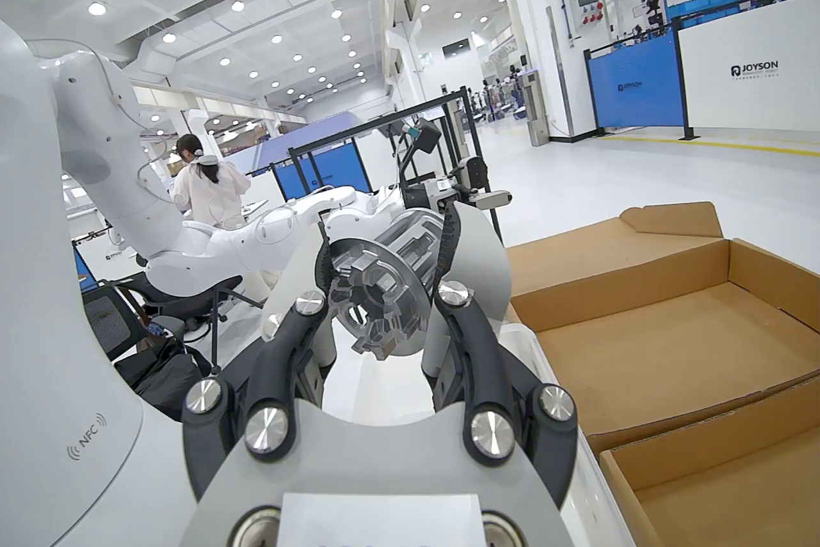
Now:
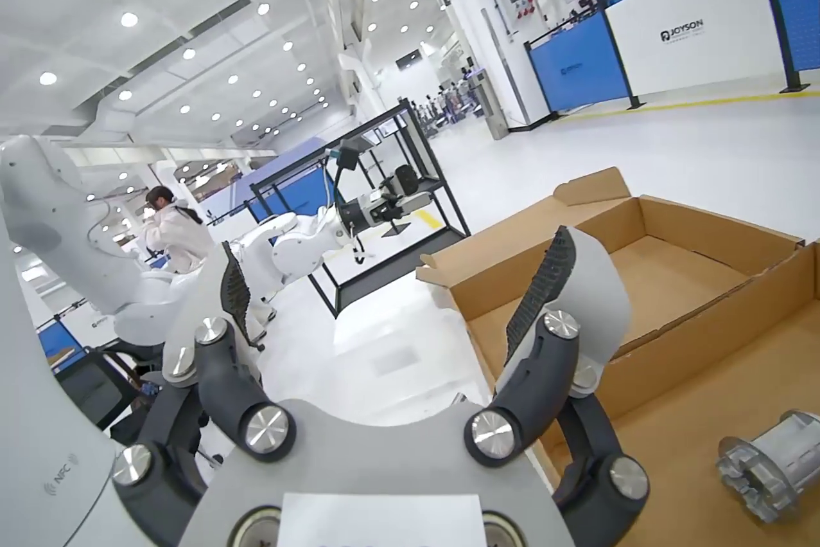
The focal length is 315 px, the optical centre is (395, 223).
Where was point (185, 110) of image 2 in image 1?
[224, 62]
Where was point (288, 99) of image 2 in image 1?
[327, 68]
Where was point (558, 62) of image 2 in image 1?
[617, 76]
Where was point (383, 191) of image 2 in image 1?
[452, 181]
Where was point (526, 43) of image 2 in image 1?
[587, 51]
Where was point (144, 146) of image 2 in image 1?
[180, 92]
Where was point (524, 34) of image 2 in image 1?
[586, 41]
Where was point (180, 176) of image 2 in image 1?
[209, 128]
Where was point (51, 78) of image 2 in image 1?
[100, 9]
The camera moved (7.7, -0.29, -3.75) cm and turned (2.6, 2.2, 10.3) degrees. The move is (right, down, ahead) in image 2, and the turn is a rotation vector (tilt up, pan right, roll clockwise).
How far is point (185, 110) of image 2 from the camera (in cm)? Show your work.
Same point in image 1: (224, 62)
Lens distortion: small
Corrected for the turn = (224, 62) rotated by (-2.6, -2.2, -10.3) degrees = (187, 110)
Disparity in x = 187 - 185 = 2 px, too small to triangulate
Depth ≈ 565.9 cm
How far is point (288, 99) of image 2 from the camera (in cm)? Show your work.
Same point in image 1: (327, 68)
Lens distortion: small
Corrected for the turn = (327, 68) rotated by (-2.6, -2.2, -10.3) degrees = (291, 99)
Disparity in x = 291 - 288 = 3 px, too small to triangulate
Depth ≈ 598.4 cm
